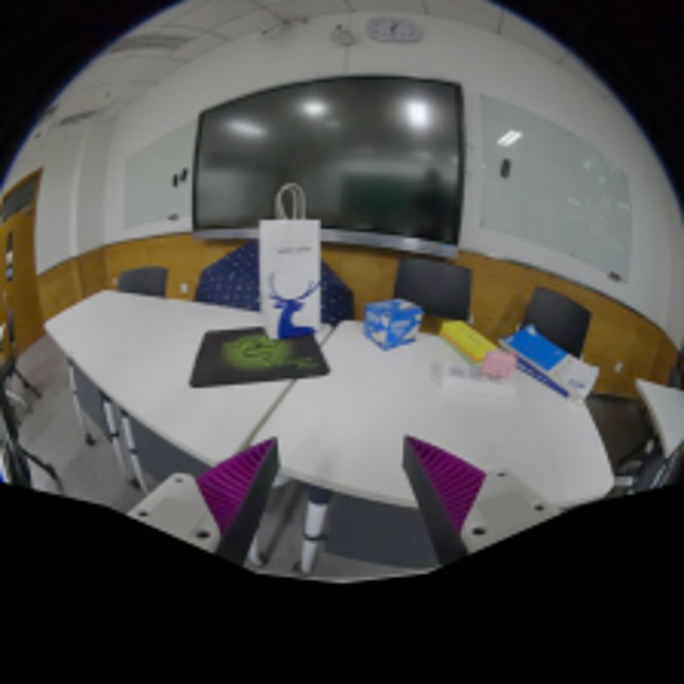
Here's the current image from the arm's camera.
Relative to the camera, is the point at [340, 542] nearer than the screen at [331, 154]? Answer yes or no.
yes

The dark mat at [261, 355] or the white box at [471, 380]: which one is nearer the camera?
The white box.

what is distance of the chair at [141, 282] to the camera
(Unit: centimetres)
Around 103.3cm.

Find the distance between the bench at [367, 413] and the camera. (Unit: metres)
Its depth is about 0.443m.

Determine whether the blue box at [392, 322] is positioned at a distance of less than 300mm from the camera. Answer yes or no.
no

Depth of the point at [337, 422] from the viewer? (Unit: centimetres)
The depth is 41.9cm.

